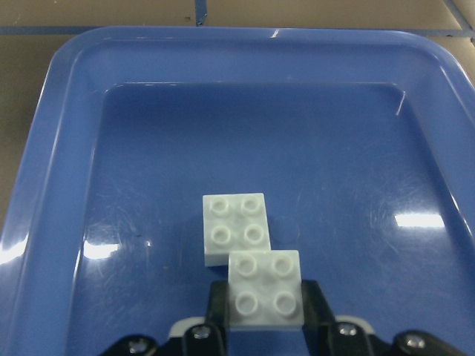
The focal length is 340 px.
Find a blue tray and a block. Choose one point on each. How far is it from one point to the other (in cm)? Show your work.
Blue tray: at (349, 125), depth ≈ 23.5 cm
Block: at (234, 218), depth ≈ 17.0 cm
Difference across the image ≈ 9.5 cm
Depth difference = 23.5 - 17.0 = 6.5 cm
Total distance = √(difference across the image² + depth difference²) = √(9.5² + 6.5²) = 11.5 cm
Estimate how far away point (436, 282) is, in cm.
18.1
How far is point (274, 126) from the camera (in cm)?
23.0
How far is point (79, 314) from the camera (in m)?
0.161
